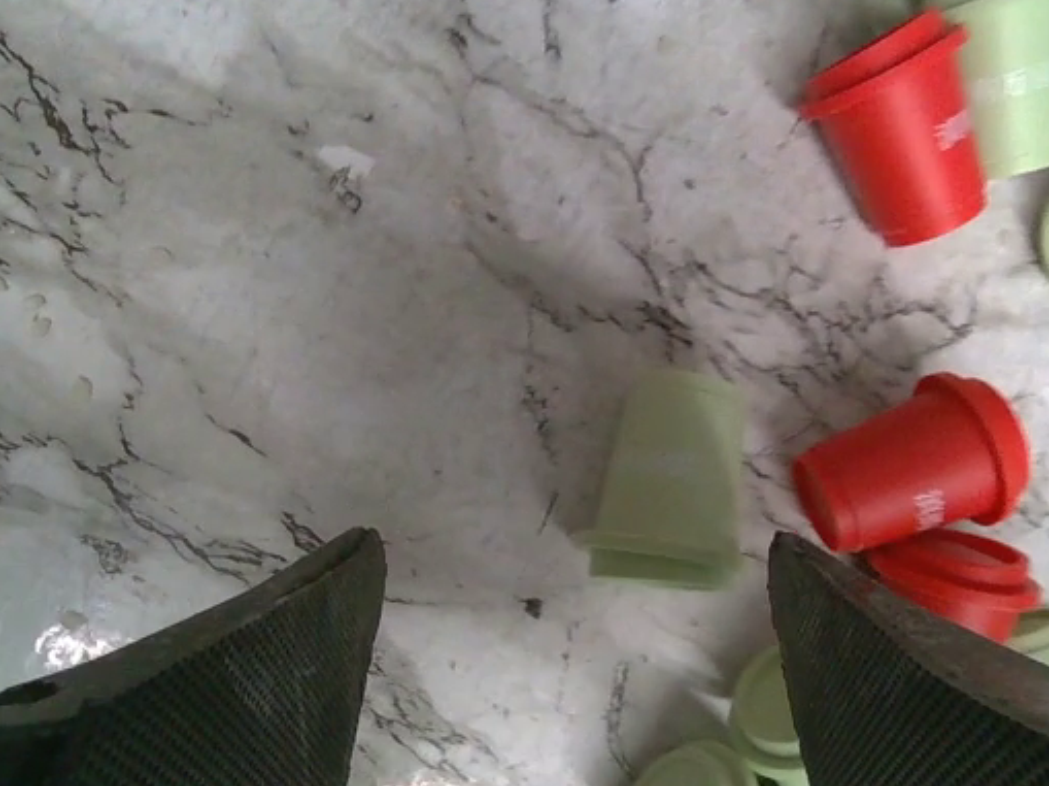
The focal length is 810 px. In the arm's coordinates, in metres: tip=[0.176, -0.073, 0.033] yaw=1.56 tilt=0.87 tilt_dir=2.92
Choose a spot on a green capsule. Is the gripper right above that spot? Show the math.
Green capsule: at (670, 479)
Going straight down, the gripper lands at: (521, 526)
Gap right in the picture ≈ 0.026 m
Gap up in the picture ≈ 0.012 m
Picture right, in the arm's axes = (cos(yaw), sin(yaw)) = (cos(1.56), sin(1.56)) = (0.011, 1.000)
Picture up, in the arm's axes = (-sin(yaw), cos(yaw)) = (-1.000, 0.011)
Move = gap right * picture right + gap up * picture up = 0.026 * (0.011, 1.000) + 0.012 * (-1.000, 0.011) = (-0.012, 0.026) m
New position = tip + move = (0.176, -0.073) + (-0.012, 0.026) = (0.164, -0.047) m
Distance to move = sqrt((-0.012)^2 + 0.026^2) = 0.029 m
Lined up (within 0.02 m)? 0.029 >= 0.02, so no
